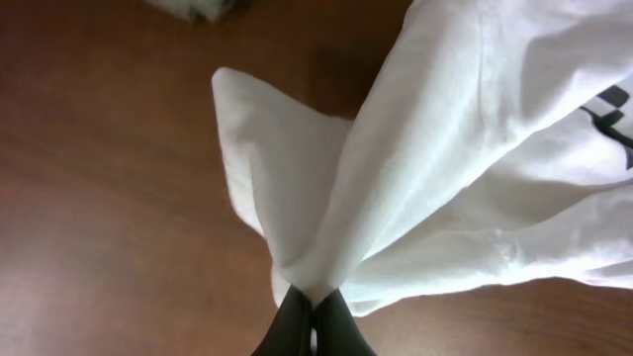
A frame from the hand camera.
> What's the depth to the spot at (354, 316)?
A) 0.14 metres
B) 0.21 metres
B) 0.21 metres
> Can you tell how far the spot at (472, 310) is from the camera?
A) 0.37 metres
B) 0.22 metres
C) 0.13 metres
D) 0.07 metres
B) 0.22 metres
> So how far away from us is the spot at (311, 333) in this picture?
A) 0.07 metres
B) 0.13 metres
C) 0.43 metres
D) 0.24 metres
A) 0.07 metres
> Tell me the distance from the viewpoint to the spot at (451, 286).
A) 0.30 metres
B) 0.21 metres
B) 0.21 metres
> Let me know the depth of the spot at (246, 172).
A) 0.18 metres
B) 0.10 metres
A) 0.18 metres
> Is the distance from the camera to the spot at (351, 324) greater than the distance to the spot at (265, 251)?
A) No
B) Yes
A) No
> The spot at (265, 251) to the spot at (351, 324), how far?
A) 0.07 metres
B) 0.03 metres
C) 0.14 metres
C) 0.14 metres
